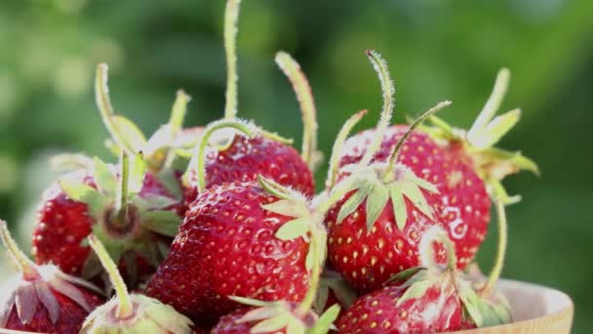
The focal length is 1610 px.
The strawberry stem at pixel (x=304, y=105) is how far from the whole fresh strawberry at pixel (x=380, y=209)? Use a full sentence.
The Euclidean distance from the whole fresh strawberry at pixel (x=380, y=209) to the strawberry stem at pixel (x=304, y=105) measures 0.06 meters.
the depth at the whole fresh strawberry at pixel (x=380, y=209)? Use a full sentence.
In this image, the depth of the whole fresh strawberry at pixel (x=380, y=209) is roughly 0.35 meters.
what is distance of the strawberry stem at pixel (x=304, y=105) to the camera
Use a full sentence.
The camera is separated from the strawberry stem at pixel (x=304, y=105) by 0.40 meters.
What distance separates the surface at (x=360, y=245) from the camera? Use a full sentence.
In this image, the depth of the surface at (x=360, y=245) is roughly 0.35 meters.
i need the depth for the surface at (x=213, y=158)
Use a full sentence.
The depth of the surface at (x=213, y=158) is 0.38 meters.
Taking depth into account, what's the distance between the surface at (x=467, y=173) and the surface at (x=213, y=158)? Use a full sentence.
Measured point to point, the surface at (x=467, y=173) and the surface at (x=213, y=158) are 0.06 meters apart.
